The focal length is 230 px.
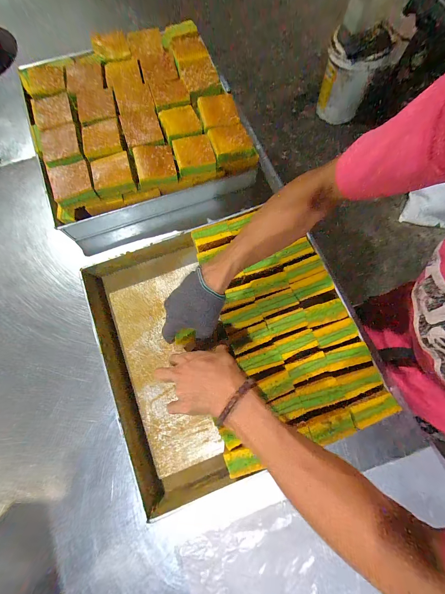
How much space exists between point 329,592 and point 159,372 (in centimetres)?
47.6

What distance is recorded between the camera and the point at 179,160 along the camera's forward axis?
17.72 inches

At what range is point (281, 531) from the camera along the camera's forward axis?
0.403m

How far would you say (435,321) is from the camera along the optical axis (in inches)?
11.67

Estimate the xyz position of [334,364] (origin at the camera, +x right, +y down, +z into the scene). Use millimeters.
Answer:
(193, 117, 401)

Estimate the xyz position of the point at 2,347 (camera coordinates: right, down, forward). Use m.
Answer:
(-0.486, 0.112, 0.510)

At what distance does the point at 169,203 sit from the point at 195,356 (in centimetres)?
35.9

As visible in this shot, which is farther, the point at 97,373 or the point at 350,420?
the point at 97,373

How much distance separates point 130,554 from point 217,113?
846mm

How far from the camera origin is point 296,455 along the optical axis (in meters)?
0.239

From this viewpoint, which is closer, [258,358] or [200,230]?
[258,358]

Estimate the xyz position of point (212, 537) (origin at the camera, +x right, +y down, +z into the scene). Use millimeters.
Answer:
(-18, 417, 402)

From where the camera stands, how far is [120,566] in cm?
39.7

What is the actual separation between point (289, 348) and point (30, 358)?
20.76 inches

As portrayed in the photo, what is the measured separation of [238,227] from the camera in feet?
1.515

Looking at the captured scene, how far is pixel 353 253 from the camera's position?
0.459 meters

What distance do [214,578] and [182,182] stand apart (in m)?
0.723

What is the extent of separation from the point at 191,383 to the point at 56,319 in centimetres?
37.2

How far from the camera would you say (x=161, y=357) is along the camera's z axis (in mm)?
474

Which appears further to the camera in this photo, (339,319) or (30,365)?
(30,365)

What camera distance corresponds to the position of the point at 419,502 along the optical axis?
1.459 ft
